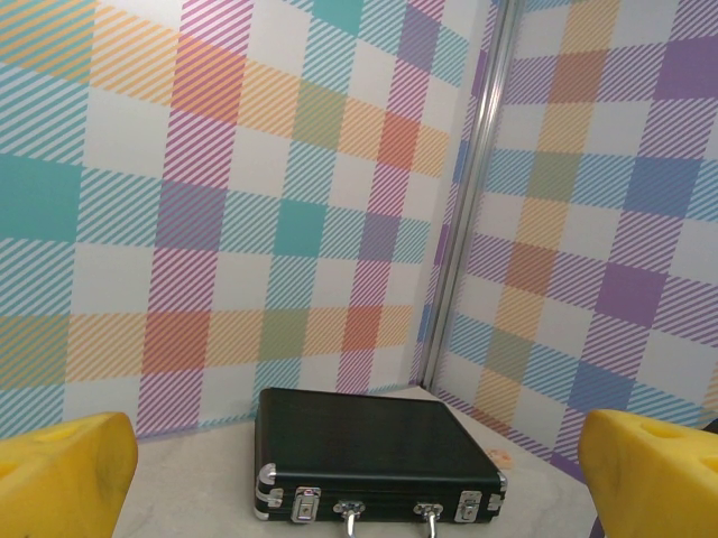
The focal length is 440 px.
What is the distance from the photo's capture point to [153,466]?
1.743 ft

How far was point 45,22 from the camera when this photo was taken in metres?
0.446

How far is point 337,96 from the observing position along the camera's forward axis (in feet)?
2.267

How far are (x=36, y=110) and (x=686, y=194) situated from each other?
0.861 meters

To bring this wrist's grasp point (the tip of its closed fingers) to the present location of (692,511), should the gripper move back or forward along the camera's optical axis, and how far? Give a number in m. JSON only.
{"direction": "back", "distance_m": 0.028}

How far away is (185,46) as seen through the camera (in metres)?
0.535

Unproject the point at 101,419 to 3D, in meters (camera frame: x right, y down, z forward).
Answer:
(-0.049, 0.029, 0.085)

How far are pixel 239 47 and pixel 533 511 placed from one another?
730 millimetres

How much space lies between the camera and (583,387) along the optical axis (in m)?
0.760

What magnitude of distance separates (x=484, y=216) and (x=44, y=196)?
2.480 ft

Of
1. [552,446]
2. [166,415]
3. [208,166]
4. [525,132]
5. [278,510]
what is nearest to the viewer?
[278,510]

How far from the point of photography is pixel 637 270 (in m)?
0.704

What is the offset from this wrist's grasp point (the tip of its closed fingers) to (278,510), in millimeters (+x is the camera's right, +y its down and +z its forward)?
(-80, 222, 376)

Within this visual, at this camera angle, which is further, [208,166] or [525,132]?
[525,132]

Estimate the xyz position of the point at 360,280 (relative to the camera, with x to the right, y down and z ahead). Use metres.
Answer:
(0.015, 0.019, 0.817)

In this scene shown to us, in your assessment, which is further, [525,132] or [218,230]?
[525,132]

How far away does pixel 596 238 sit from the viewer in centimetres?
75.3

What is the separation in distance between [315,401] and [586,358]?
476mm

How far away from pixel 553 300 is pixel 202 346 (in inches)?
24.11

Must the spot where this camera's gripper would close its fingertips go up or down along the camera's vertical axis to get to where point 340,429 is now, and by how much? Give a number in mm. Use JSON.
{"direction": "down", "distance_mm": 171}

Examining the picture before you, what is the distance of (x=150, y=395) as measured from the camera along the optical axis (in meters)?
0.606

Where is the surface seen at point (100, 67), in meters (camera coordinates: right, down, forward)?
(-0.280, -0.225, 0.484)

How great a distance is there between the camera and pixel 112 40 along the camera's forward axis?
486mm

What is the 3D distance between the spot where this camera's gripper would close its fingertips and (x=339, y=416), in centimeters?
54.0

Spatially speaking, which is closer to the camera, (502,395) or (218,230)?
(218,230)

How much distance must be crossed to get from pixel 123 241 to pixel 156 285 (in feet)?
0.233

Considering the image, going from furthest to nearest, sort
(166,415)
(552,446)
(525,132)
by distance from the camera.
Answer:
(525,132)
(552,446)
(166,415)
